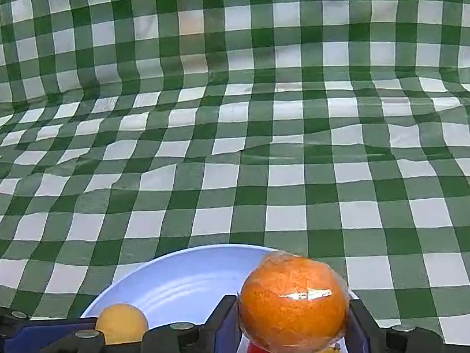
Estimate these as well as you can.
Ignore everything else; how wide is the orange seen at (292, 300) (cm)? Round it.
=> about 4 cm
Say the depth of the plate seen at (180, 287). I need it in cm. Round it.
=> about 30 cm
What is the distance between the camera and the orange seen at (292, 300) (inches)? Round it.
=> about 5 in
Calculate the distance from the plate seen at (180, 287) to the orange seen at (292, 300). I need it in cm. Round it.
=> about 19 cm
